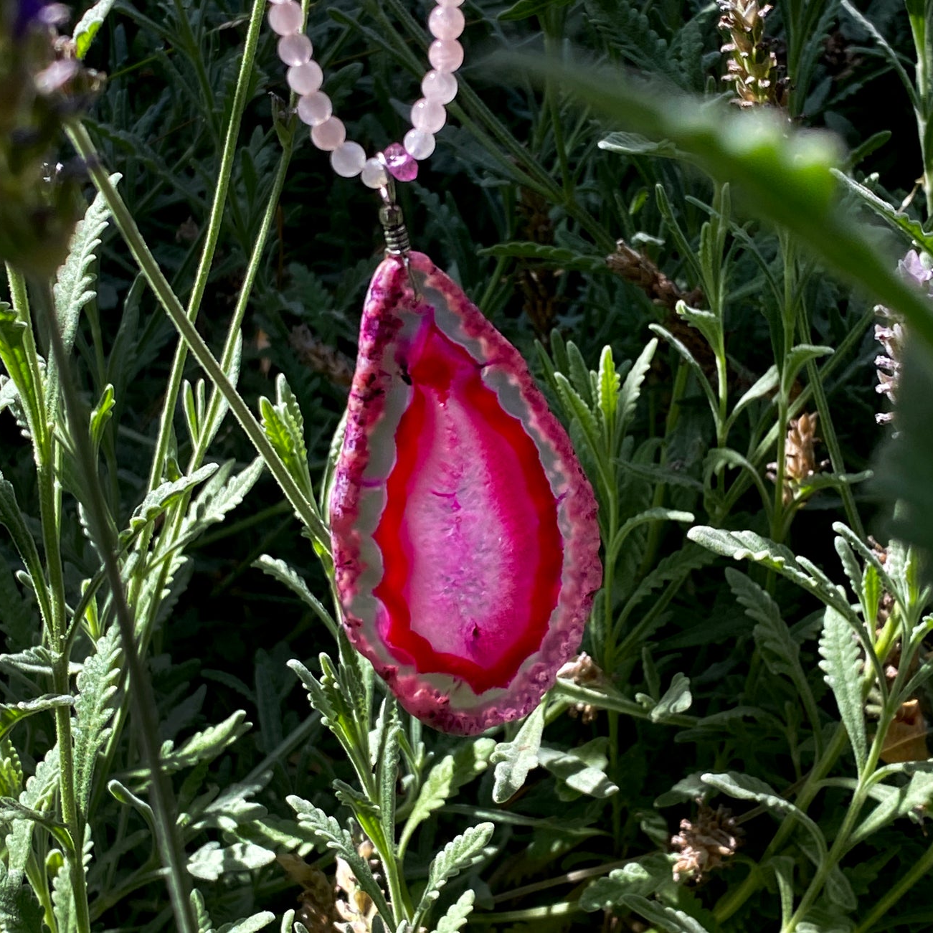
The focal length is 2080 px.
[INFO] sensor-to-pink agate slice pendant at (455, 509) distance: 29.0 centimetres.
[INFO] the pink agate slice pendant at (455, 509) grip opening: 3.7 centimetres.
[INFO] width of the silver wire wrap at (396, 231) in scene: 0.4 centimetres.
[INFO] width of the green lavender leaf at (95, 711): 0.5 centimetres.
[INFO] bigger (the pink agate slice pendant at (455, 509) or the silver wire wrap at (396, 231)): The pink agate slice pendant.
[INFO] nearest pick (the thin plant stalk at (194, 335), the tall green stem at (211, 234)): The thin plant stalk.
